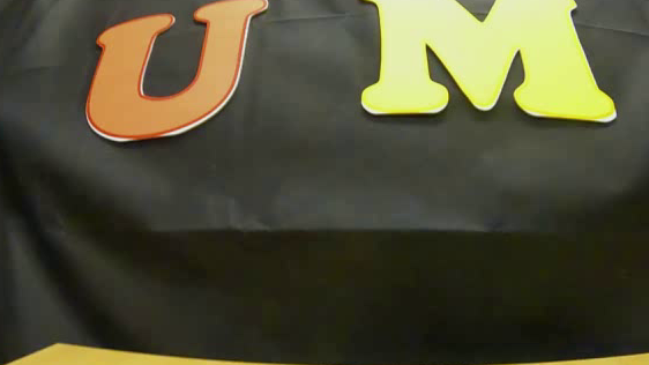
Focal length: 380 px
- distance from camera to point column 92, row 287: 17.2 in.
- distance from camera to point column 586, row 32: 17.7 in.
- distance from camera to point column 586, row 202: 15.3 in.
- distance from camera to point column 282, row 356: 15.5 in.
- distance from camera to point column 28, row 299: 17.1 in.
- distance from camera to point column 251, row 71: 19.2 in.
